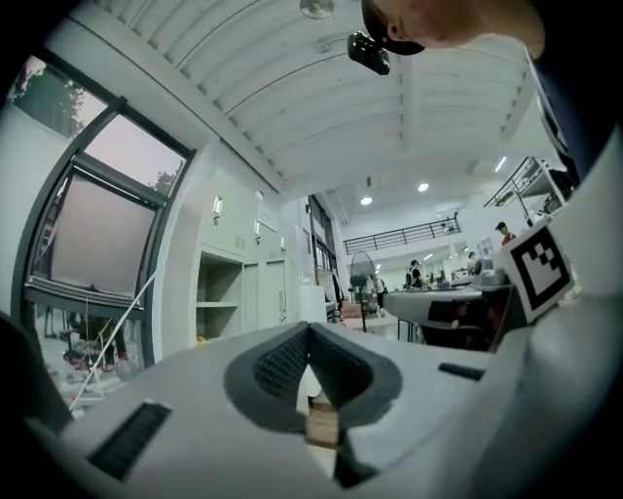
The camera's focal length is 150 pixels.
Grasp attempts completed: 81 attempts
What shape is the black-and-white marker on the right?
Square
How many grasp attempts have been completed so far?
So far, 81 grasp attempts have been completed.
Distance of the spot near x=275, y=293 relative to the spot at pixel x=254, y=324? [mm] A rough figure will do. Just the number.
192
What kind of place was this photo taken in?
An indoor workshop or lab-like space
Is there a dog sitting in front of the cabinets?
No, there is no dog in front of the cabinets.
